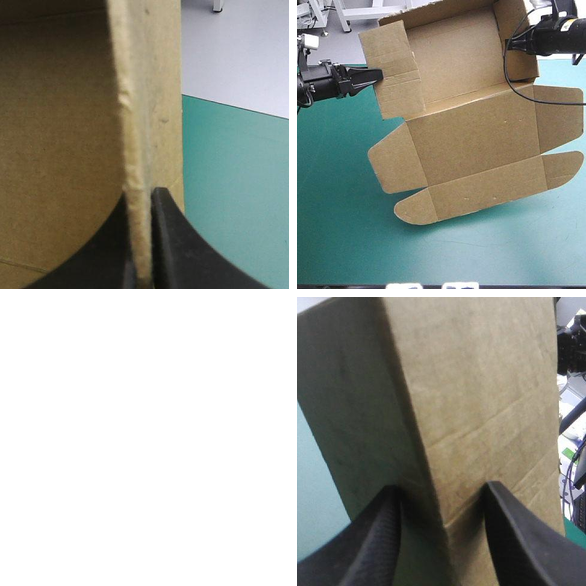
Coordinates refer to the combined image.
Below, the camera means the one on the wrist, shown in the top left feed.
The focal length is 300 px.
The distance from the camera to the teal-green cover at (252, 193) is 18.7 inches.
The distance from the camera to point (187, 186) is 19.7 inches.
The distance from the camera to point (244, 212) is 18.2 inches.
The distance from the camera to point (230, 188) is 19.1 inches.
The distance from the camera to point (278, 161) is 19.5 inches.
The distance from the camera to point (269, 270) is 16.4 inches.
